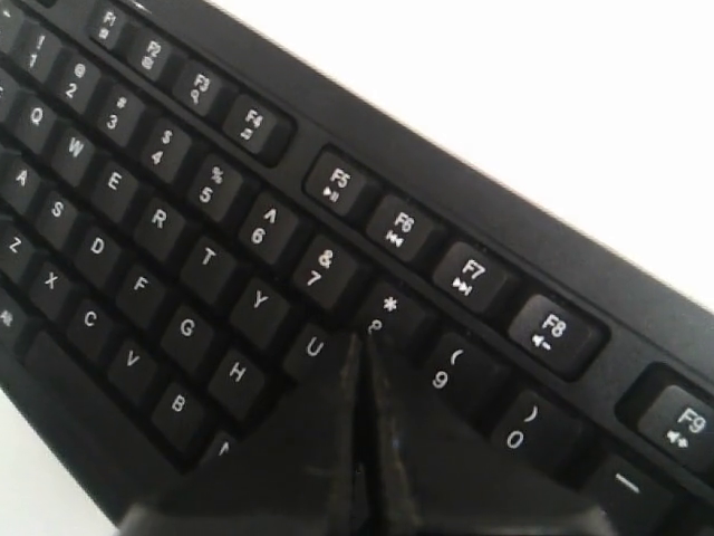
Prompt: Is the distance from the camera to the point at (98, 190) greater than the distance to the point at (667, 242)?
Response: yes

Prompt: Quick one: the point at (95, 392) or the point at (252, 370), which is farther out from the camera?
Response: the point at (95, 392)

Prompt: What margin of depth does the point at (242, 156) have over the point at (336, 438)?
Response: 7.3 centimetres

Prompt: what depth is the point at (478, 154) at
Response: 13.8 centimetres

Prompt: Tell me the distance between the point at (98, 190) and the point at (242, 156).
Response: 4.8 centimetres

